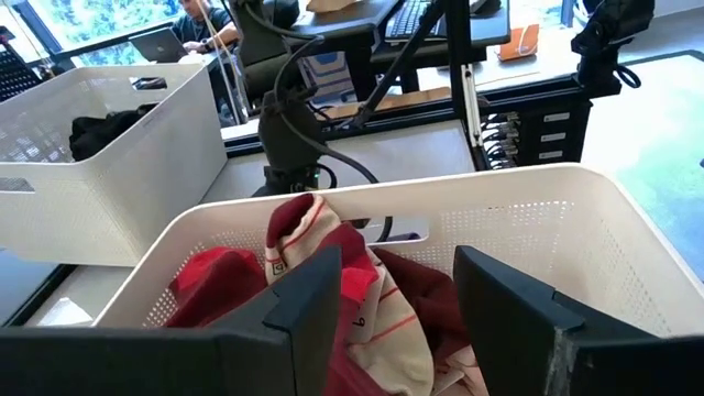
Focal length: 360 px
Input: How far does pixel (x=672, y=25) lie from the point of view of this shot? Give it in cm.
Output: 252.0cm.
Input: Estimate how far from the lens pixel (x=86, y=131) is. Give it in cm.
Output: 55.9cm.
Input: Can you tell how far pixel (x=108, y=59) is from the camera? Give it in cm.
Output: 303.3cm.
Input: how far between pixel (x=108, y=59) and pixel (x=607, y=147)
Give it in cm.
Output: 375.3cm.
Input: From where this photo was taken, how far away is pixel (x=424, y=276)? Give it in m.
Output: 0.262m.
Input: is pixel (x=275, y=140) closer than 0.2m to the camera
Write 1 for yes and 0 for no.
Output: 0
